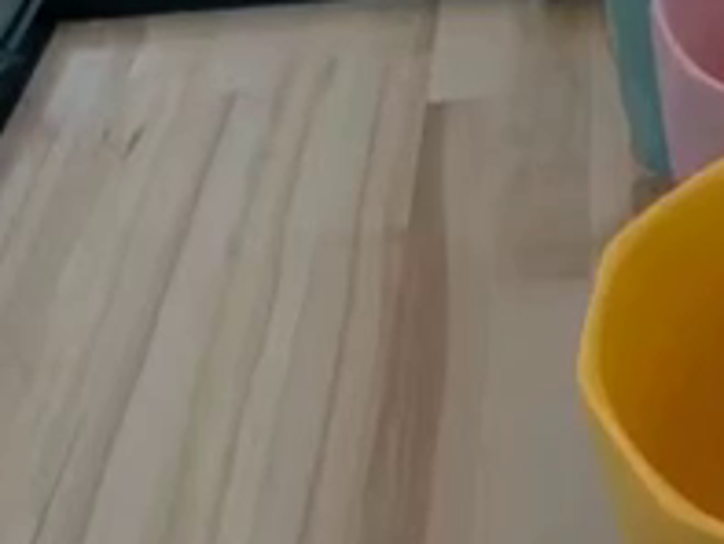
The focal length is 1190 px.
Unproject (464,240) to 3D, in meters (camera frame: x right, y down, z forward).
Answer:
(0.053, -0.015, 0.610)

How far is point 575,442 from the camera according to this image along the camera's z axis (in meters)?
0.496

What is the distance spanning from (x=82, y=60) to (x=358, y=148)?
229 millimetres

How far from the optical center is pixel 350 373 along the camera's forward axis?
1.828ft

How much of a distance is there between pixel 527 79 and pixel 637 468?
0.578 meters

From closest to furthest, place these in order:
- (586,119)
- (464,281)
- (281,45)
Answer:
1. (464,281)
2. (586,119)
3. (281,45)

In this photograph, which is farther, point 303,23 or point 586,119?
point 303,23

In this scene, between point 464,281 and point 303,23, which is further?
point 303,23

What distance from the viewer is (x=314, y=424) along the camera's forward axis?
0.538m

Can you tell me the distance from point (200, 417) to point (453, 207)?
0.172 m

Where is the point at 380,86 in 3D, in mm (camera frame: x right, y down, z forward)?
(14, -107, 732)

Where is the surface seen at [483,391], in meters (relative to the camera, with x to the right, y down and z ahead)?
(0.054, 0.053, 0.530)

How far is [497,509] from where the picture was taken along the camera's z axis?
1.572ft

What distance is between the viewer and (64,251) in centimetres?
67.6

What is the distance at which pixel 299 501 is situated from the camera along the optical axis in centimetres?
50.7

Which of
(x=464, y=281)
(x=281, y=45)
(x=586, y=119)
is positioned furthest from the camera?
(x=281, y=45)

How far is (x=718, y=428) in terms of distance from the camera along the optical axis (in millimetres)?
216

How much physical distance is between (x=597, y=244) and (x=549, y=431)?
0.123 metres

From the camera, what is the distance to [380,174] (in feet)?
2.185

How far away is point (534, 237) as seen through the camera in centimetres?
60.1

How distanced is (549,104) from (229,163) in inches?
7.10

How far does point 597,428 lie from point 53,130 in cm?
65.0
